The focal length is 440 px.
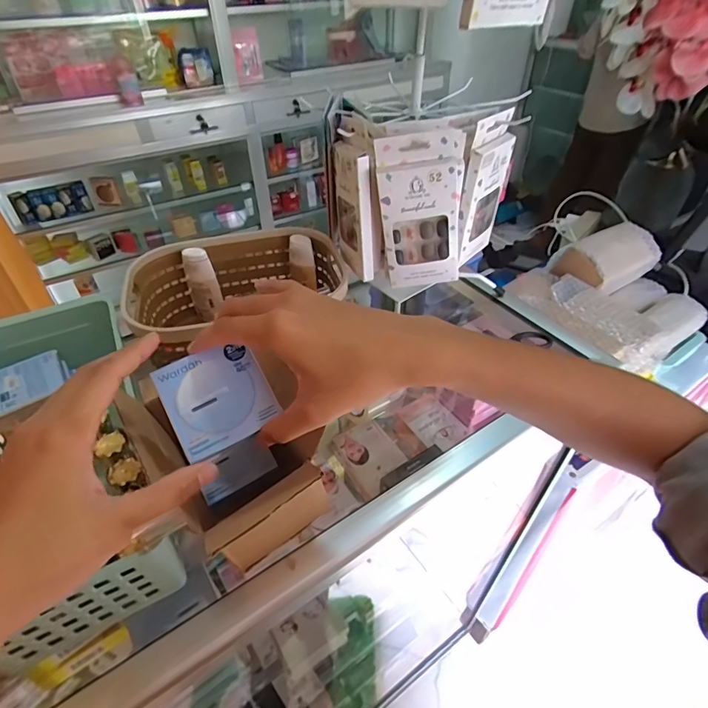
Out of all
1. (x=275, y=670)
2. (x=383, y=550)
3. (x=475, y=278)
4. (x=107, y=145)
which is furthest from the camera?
(x=107, y=145)

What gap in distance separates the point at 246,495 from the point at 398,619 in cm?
113.0

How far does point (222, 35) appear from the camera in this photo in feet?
4.99

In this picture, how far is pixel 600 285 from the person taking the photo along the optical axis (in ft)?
2.35

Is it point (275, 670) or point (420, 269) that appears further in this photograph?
point (275, 670)

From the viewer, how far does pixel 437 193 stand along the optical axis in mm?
384

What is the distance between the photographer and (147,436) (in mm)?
306

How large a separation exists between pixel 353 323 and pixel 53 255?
1.80 meters

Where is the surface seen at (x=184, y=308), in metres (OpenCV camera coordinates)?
(-0.205, -0.055, 0.532)

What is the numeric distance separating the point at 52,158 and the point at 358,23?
4.751 feet

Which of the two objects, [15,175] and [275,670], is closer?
[275,670]

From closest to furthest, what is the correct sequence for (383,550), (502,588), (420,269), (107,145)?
1. (420,269)
2. (502,588)
3. (383,550)
4. (107,145)

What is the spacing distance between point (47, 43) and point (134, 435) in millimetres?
1827

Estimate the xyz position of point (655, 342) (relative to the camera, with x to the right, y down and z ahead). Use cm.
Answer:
(44.3, -1.7, 64.3)

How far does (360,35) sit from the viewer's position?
200.3 centimetres

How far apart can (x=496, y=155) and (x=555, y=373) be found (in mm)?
238

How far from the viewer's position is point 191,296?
525 millimetres

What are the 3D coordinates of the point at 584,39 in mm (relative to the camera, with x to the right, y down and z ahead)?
(1111, -1514, 2110)

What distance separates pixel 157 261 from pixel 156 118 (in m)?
1.27

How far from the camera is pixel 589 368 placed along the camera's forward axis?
11.29 inches

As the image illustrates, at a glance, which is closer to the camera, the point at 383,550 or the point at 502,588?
the point at 502,588

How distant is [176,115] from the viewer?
4.811 feet

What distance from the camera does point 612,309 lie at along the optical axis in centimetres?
68.2
